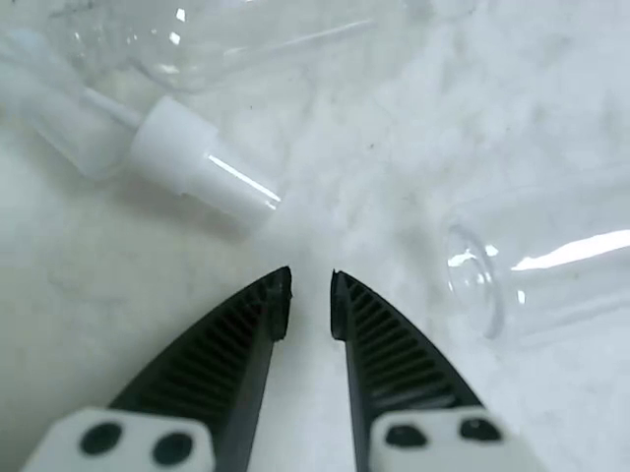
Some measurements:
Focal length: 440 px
### depth from camera for pixel (536, 158)
1) 81 mm
2) 39 mm
3) 167 mm
3

### Estimate the distance from the camera to pixel (112, 249).
1) 253 mm
2) 152 mm
2

### What depth would a depth sensor at the camera report for pixel (583, 318)?
1) 258 mm
2) 161 mm
3) 413 mm
2

### How far away from the viewer does pixel (298, 91) sit?
1) 78 mm
2) 163 mm
3) 113 mm
4) 54 mm
2

### Camera distance of pixel (95, 112)?
1) 152 mm
2) 79 mm
1

### what depth is pixel (400, 48) at
1) 70 mm
2) 108 mm
3) 168 mm
3

### What's the depth of pixel (475, 385) in this frame?
1) 230 mm
2) 156 mm
2

